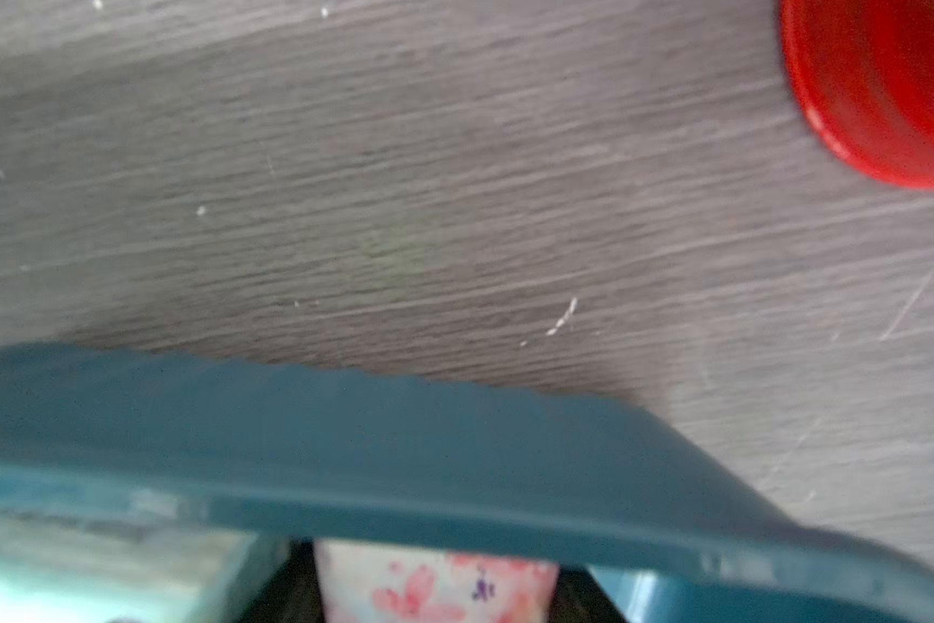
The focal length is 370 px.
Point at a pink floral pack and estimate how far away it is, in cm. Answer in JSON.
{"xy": [433, 589], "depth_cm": 6.1}
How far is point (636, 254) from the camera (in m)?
0.094
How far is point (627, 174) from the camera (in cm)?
8.9
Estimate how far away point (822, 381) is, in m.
0.101
